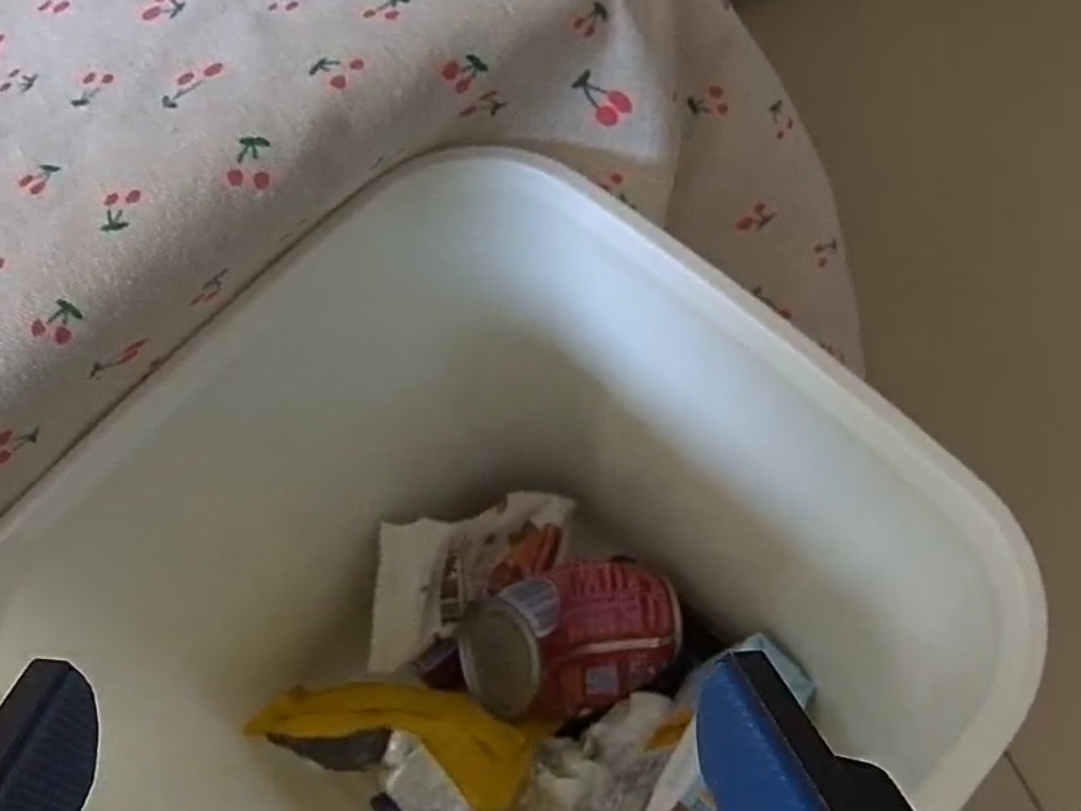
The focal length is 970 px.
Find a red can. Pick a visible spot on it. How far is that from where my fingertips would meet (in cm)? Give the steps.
Where the fingertips would meet: at (408, 663), depth: about 12.9 cm
Red can: at (596, 632), depth: about 38.0 cm
Forward = object depth - fingertip depth = 38.0 - 12.9 = 25.1 cm
Right of the fingertips: about 7.9 cm
Down from the fingertips: about 5.9 cm
Total distance = sqrt(forward^2 + right^2 + down^2) = sqrt(25.1^2 + 7.9^2 + 5.9^2) = 27.0 cm
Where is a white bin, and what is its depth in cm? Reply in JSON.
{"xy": [898, 435], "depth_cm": 21.2}
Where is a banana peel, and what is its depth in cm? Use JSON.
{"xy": [413, 723], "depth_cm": 36.3}
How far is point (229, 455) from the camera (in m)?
0.293
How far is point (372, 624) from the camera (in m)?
0.404
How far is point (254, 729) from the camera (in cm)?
39.7
